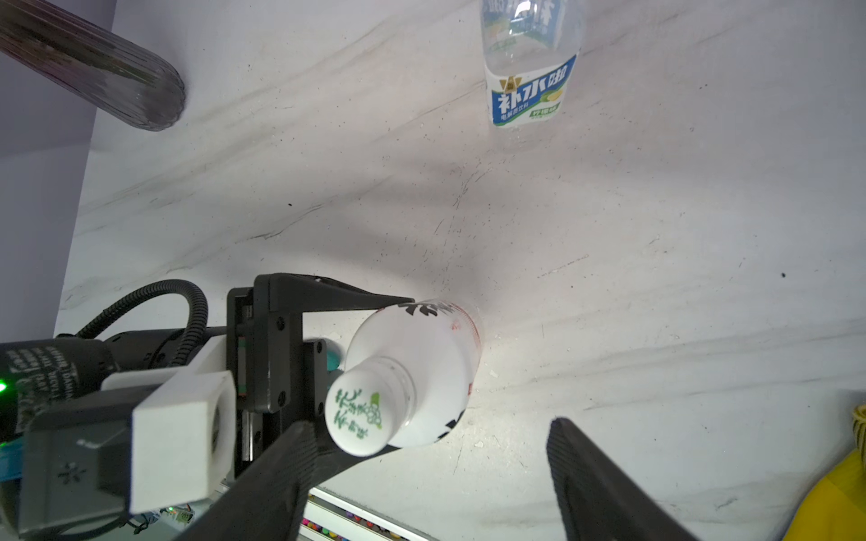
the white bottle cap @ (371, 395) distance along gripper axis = 2 cm
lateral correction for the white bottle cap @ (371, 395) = left
